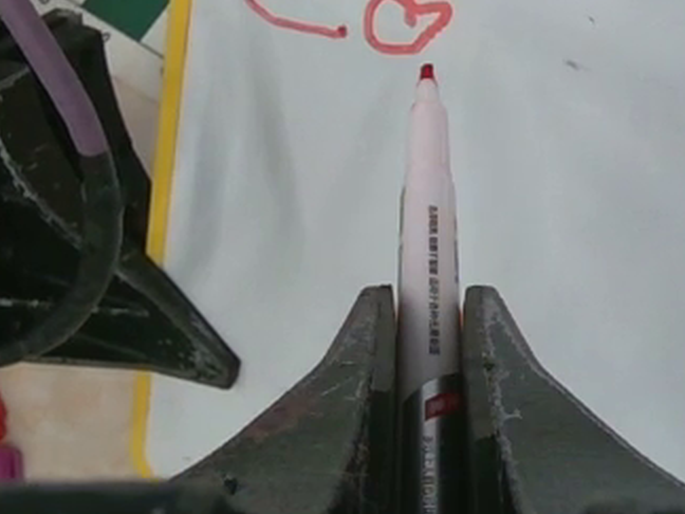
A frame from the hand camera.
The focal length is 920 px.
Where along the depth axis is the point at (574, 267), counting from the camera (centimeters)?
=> approx. 24.2 centimeters
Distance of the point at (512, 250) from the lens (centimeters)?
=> approx. 24.7 centimeters
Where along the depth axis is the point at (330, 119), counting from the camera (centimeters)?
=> approx. 24.9 centimeters
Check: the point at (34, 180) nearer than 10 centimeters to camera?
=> no
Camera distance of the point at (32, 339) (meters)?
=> approx. 0.268 meters
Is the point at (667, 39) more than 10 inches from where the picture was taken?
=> no
